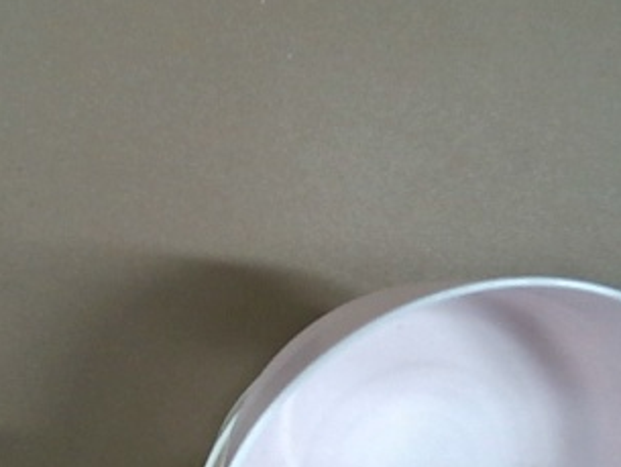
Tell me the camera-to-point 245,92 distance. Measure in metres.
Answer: 0.231 m
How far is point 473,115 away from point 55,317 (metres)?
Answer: 0.139 m
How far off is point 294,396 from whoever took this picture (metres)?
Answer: 0.213 m
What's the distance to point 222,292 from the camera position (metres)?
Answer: 0.230 m
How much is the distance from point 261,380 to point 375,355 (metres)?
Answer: 0.039 m
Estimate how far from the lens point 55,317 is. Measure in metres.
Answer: 0.218 m
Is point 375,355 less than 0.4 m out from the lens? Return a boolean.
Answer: true
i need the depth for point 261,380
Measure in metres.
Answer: 0.191 m
